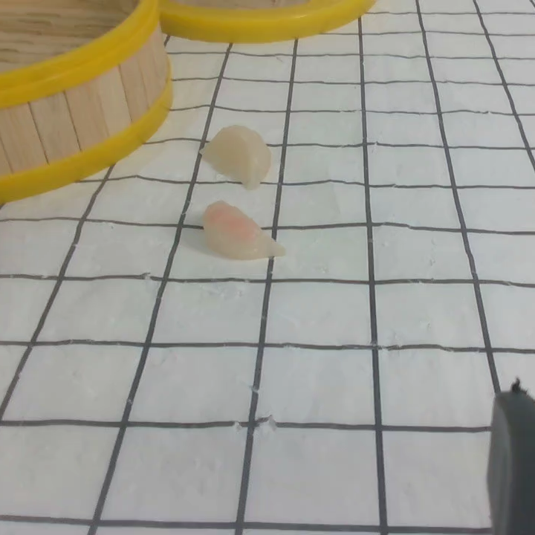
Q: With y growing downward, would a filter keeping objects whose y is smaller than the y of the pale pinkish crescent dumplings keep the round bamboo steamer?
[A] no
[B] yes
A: B
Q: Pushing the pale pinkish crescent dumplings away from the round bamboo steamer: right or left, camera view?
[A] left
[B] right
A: B
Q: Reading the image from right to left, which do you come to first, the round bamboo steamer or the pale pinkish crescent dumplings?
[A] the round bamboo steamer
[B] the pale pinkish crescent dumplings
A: B
